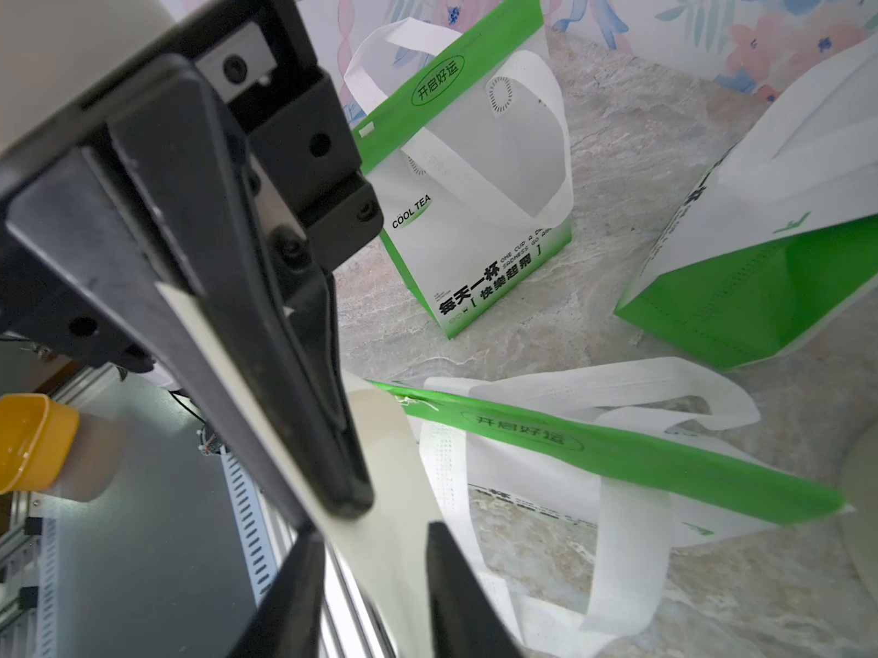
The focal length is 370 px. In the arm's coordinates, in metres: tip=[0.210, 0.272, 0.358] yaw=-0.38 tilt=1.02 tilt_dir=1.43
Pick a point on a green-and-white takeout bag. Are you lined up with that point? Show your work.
Green-and-white takeout bag: at (460, 133)
Going straight down, the gripper lands at: (386, 539)
Gap right in the image ~ 0.024 m
Gap up in the image ~ 0.296 m
Image right, in the arm's axes = (cos(yaw), sin(yaw)) = (cos(-0.38), sin(-0.38)) = (0.929, -0.371)
Image up, in the arm's axes = (-sin(yaw), cos(yaw)) = (0.371, 0.929)
Move = gap right * image right + gap up * image up = 0.024 * (0.929, -0.371) + 0.296 * (0.371, 0.929) = (0.132, 0.266) m
Goal = tip + move = (0.210, 0.272) + (0.132, 0.266) = (0.342, 0.538) m
Distance to move = sqrt(0.132**2 + 0.266**2) = 0.297 m
Lined up (within 0.02 m)? 0.297 >= 0.02, so no
